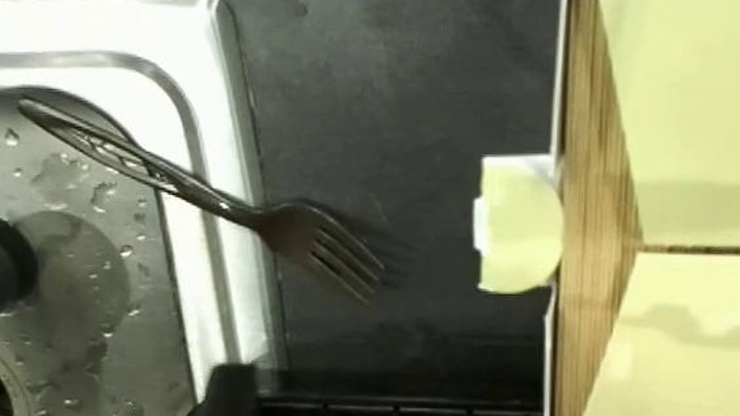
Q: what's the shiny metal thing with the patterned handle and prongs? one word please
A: fork
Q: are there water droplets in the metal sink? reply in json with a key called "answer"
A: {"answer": "yes"}
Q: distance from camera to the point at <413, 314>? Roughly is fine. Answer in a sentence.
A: It's about 375 millimetres away.
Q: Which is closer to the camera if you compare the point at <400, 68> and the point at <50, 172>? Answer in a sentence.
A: I'd say the point at <400, 68>.
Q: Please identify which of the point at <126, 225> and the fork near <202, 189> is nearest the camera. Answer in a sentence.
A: The fork near <202, 189> is nearer.
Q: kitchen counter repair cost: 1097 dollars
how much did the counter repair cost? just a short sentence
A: the counter repair cost 1097 dollars.
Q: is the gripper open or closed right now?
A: can't really tell from this view
